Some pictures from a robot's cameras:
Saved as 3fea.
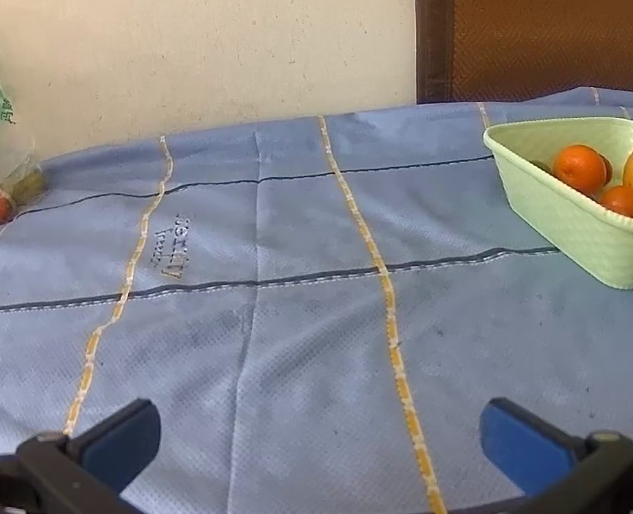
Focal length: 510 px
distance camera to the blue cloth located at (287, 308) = 10.9 inches.
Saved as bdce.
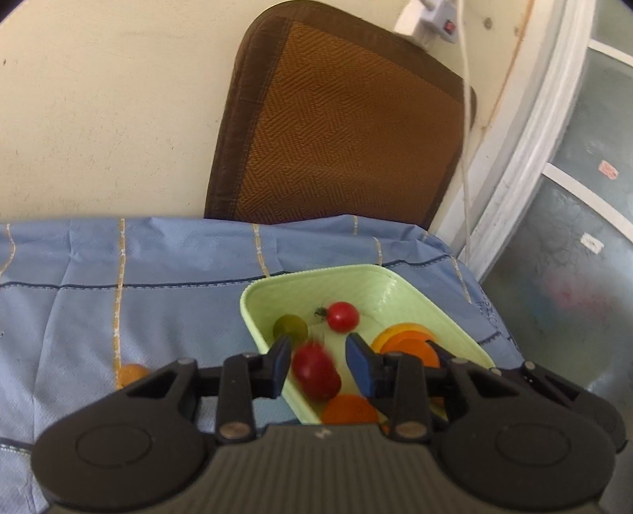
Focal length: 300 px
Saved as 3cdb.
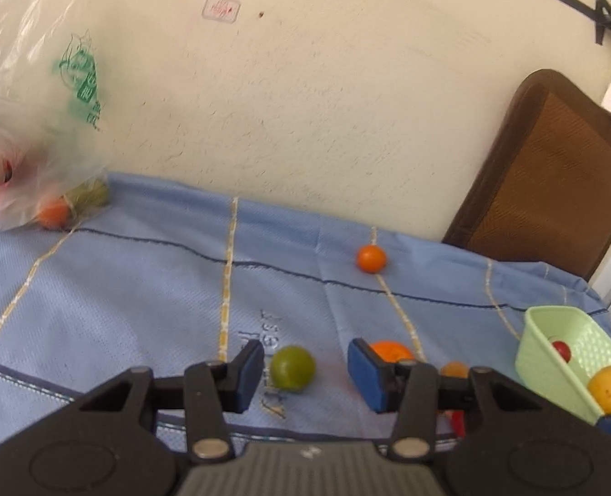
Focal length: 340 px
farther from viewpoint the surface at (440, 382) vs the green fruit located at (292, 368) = The green fruit located at (292, 368).
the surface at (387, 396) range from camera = 3.8 inches.
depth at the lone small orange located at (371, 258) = 13.9 inches.
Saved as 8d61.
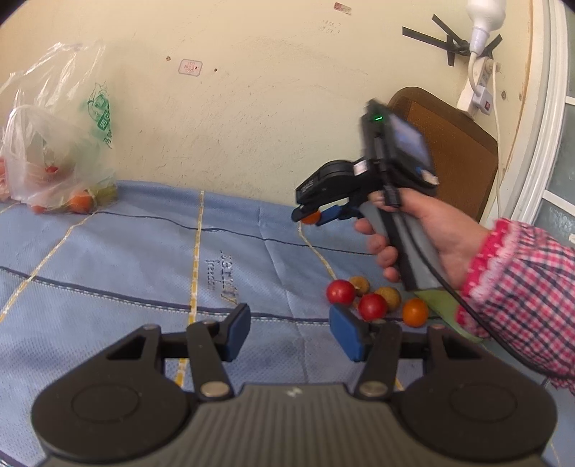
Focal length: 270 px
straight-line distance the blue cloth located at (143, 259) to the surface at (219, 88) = 10.8 inches.
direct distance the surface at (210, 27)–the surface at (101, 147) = 9.5 inches.
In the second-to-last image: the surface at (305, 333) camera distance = 9.5 inches.
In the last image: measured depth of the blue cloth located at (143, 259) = 9.1 inches.
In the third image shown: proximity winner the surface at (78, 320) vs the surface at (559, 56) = The surface at (78, 320).
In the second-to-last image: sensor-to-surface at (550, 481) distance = 1.5 inches.
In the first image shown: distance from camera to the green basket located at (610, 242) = 9.7 inches.
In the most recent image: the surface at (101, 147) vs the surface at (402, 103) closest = The surface at (101, 147).
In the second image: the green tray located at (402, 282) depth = 11.4 inches.
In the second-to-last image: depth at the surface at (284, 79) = 12.1 inches.
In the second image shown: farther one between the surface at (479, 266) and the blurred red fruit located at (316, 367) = The surface at (479, 266).
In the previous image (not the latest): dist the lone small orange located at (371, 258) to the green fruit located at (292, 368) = 7.6 inches.
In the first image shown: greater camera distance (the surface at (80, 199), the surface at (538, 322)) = The surface at (80, 199).
